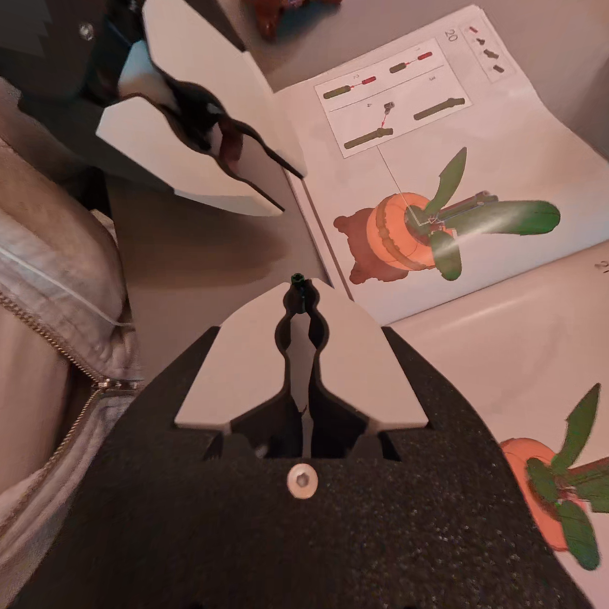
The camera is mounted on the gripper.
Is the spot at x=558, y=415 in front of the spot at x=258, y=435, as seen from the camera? No
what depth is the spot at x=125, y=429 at 6.2 cm
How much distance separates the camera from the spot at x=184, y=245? 19.5 cm
